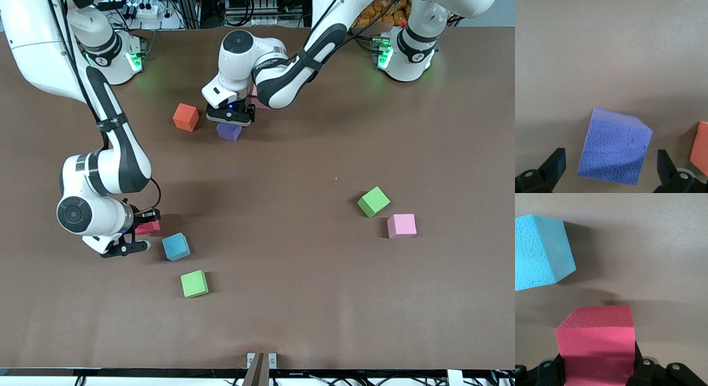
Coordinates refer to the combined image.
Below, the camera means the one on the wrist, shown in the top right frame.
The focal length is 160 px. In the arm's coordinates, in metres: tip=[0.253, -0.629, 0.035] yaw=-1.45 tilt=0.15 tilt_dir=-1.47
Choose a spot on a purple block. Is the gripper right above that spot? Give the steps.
Purple block: pixel (614, 145)
Where the gripper would land: (611, 156)
Error right in the picture ≈ 0.001 m
Error up in the picture ≈ 0.020 m
Picture right, in the arm's axes = (cos(yaw), sin(yaw)) = (cos(-1.45), sin(-1.45)) = (0.121, -0.993)
Picture up, in the arm's axes = (-sin(yaw), cos(yaw)) = (0.993, 0.121)
Move = error right × picture right + error up × picture up = 0.001 × (0.121, -0.993) + 0.020 × (0.993, 0.121) = (0.020, 0.001) m
Goal = tip + move = (0.253, -0.629) + (0.020, 0.001) = (0.273, -0.628) m
Distance to move = √(0.020² + 0.001²) = 0.02002 m
Lined up (within 0.02 m)? 0.02002 ≥ 0.02, so no
